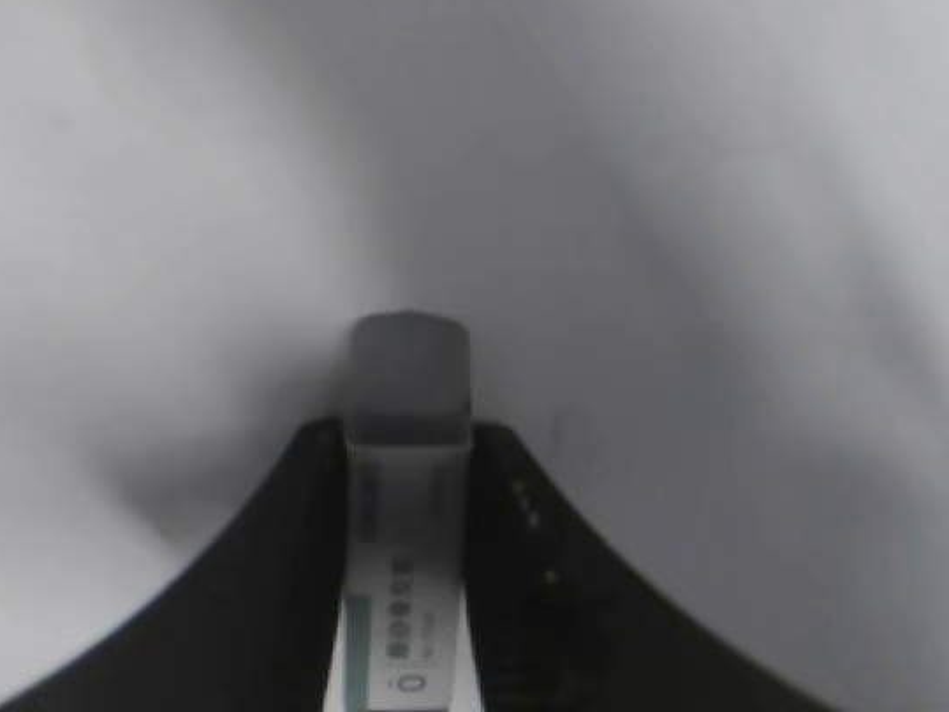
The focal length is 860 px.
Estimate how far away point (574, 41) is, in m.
0.10
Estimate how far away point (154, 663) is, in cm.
6.7
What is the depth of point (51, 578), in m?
0.13
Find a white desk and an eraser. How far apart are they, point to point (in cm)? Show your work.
White desk: pixel (88, 131), depth ≈ 10.5 cm
Eraser: pixel (407, 397), depth ≈ 11.1 cm
Offset in the image plane ≈ 5.1 cm
Depth offset = 11.1 - 10.5 = 0.6 cm
Straight-line distance = √(offset in the image plane² + depth offset²) = √(5.1² + 0.6²) = 5.1 cm
